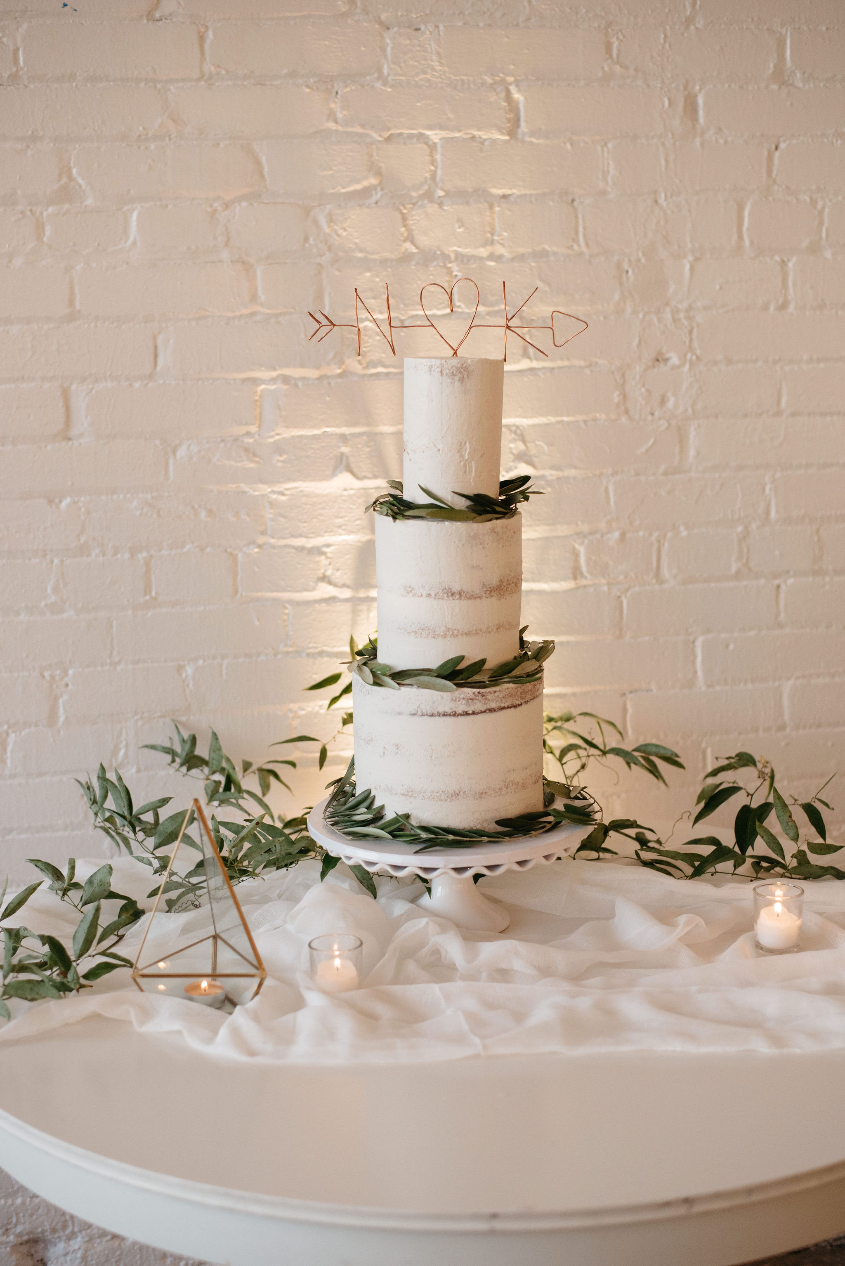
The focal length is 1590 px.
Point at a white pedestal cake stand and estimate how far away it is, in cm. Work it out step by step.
Location: (448, 868)
Opposite edges: (311, 834), (567, 852)
Apparent span = √((567 - 311)² + (852 - 834)²) = 257 px
Actual span ≈ 23.9 cm
Depth = focal length · actual span / apparent span = 1590 · 23.9 / 257 = 147.9 cm
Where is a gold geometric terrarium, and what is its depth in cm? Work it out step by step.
Location: (197, 927)
Opposite edges: (195, 800), (208, 1003)
Apparent span = √((208 - 195)² + (1003 - 800)²) = 203 px
Actual span ≈ 18.2 cm
Depth = focal length · actual span / apparent span = 1590 · 18.2 / 203 = 142.6 cm
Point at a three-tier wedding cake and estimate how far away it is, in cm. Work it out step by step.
Location: (452, 619)
Opposite edges: (448, 824), (452, 357)
Apparent span = √((452 - 448)² + (824 - 357)²) = 467 px
Actual span ≈ 44.3 cm
Depth = focal length · actual span / apparent span = 1590 · 44.3 / 467 = 150.8 cm
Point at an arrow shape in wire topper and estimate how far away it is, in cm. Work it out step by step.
Location: (435, 285)
Opposite edges: (309, 315), (584, 323)
Apparent span = √((584 - 309)² + (323 - 315)²) = 275 px
Actual span ≈ 31.3 cm
Depth = focal length · actual span / apparent span = 1590 · 31.3 / 275 = 181.0 cm
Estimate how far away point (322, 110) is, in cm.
176.7
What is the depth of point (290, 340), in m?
1.803
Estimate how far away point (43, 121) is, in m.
1.743
